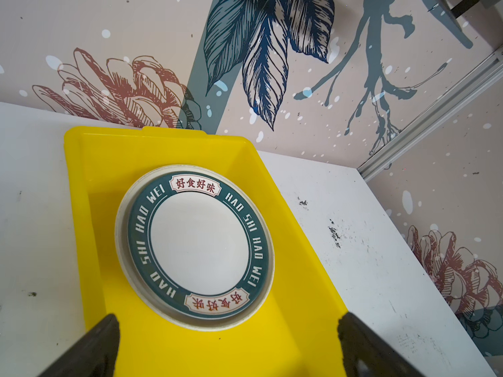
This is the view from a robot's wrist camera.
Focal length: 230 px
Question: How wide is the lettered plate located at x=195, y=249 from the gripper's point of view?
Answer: 19.1 centimeters

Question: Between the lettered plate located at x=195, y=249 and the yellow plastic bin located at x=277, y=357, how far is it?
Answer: 16.9 centimeters

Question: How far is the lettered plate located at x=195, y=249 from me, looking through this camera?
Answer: 26.6 centimeters

